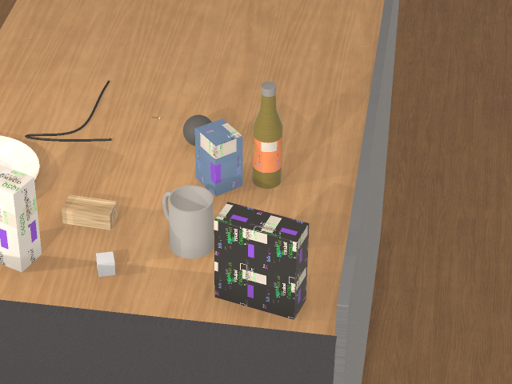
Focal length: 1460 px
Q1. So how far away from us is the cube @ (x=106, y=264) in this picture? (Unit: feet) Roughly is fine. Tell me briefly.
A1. Close to 9 feet.

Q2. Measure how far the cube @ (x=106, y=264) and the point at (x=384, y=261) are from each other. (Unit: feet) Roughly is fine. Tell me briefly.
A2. About 5 feet.

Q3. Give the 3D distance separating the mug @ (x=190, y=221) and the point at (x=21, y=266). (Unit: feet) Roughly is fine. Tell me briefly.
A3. I get 1 foot.

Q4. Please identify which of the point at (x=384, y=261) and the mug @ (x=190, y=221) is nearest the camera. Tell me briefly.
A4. The mug @ (x=190, y=221) is in front.

